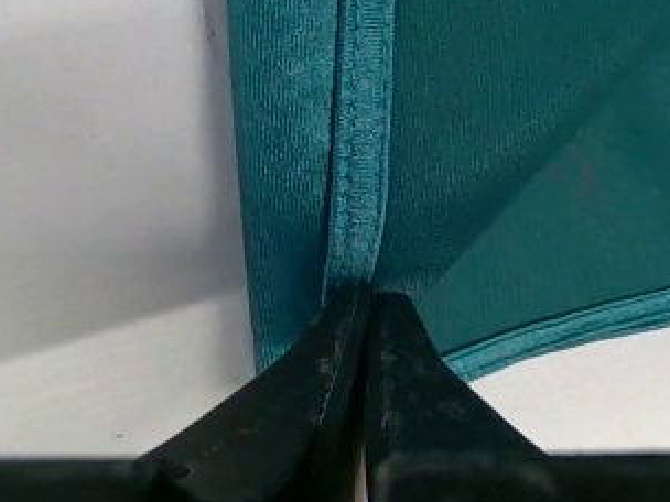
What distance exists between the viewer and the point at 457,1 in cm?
13.6

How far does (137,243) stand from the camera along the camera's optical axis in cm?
14.6

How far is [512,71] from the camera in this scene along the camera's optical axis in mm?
147

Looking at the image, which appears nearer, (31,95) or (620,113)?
(31,95)

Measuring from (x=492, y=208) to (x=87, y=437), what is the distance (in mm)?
88

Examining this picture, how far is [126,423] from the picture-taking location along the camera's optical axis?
169 mm

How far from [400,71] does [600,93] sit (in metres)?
0.044

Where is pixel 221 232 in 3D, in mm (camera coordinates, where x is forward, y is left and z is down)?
(151, 19, -3)

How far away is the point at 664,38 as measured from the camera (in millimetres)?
155

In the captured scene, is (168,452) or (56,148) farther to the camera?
(56,148)

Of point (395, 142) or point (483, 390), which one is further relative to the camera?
point (483, 390)

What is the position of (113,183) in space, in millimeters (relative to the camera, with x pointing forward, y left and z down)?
(139, 35, -11)

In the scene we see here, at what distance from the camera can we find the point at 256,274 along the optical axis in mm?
150

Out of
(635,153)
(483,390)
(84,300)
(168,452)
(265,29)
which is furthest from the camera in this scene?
(483,390)

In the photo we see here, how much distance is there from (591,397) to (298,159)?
117 mm

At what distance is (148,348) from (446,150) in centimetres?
6.5

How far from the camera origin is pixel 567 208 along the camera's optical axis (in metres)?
0.173

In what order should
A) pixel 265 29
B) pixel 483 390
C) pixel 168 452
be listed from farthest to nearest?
pixel 483 390
pixel 265 29
pixel 168 452

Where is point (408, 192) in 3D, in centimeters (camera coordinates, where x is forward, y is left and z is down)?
(15.3, -1.3, -1.1)

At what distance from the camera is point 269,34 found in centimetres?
12.6

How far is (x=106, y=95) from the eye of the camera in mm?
130

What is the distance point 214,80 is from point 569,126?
6.8 centimetres
